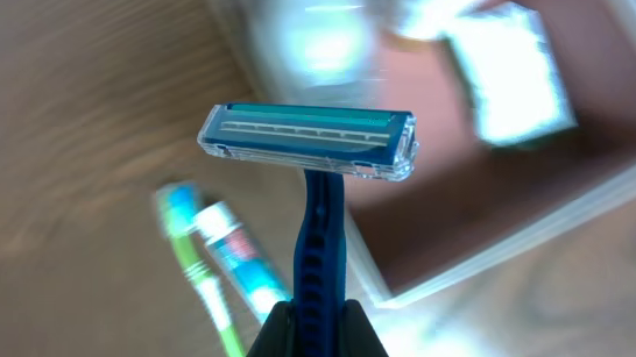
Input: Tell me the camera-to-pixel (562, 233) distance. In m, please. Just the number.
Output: 0.281
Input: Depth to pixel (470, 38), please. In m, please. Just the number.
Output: 0.262
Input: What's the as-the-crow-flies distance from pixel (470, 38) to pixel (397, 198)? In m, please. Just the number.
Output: 0.120
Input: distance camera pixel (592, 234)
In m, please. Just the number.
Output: 0.281
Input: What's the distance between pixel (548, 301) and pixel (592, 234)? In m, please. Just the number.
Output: 0.060
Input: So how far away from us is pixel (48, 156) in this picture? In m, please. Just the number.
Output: 0.279
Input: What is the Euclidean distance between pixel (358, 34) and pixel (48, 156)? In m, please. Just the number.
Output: 0.253
